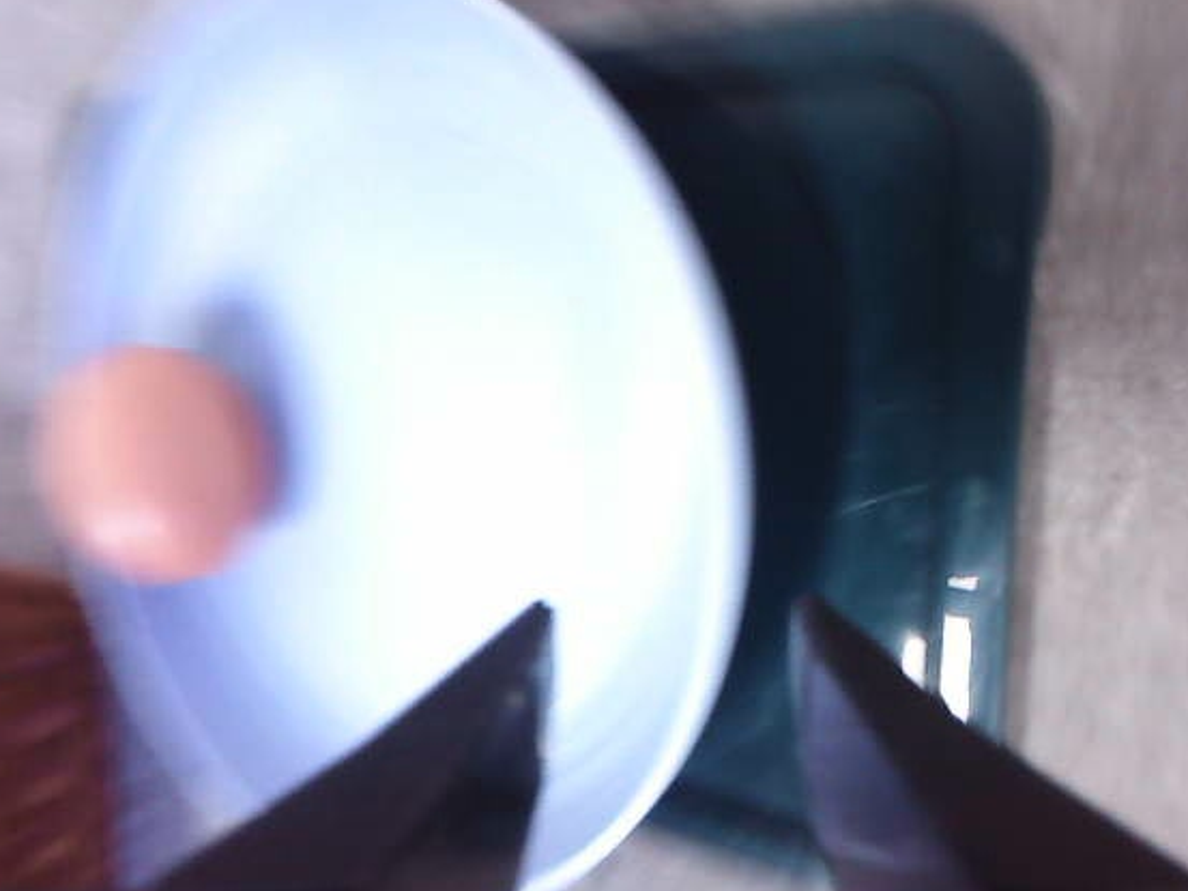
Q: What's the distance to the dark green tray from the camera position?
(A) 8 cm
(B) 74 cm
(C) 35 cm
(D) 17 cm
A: (D)
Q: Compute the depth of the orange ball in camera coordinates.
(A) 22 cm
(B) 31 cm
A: (A)
